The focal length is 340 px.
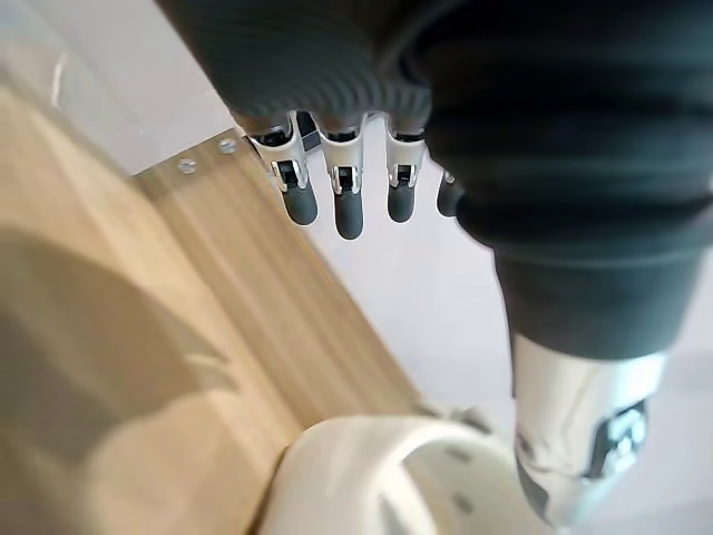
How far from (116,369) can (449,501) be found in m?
0.132

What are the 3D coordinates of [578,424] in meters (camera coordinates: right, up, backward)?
(0.043, -0.030, -0.068)

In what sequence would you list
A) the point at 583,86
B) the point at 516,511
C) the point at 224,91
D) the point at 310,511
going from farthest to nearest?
1. the point at 516,511
2. the point at 310,511
3. the point at 224,91
4. the point at 583,86

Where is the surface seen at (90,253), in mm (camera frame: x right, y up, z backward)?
(-87, 7, -105)

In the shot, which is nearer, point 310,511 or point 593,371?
point 593,371

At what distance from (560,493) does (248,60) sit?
4.53 inches

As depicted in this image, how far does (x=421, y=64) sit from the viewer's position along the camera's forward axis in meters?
0.061

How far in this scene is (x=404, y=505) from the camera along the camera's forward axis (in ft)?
0.384

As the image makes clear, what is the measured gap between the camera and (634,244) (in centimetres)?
5.0

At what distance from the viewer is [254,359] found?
0.167m

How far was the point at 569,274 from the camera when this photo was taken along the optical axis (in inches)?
2.13

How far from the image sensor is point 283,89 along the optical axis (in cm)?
6.8

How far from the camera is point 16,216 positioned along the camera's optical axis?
88mm

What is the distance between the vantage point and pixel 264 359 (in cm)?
17.0

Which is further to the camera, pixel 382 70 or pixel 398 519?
pixel 398 519

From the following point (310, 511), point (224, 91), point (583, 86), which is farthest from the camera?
point (310, 511)

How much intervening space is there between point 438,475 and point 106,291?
0.443ft

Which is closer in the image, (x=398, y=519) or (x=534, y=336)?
(x=534, y=336)

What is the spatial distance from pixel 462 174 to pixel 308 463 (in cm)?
10.7

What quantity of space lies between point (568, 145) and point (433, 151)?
0.024 meters

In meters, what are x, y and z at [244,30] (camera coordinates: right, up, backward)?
(-0.021, 0.041, -0.056)

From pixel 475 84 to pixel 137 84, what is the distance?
253mm

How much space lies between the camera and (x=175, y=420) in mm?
91
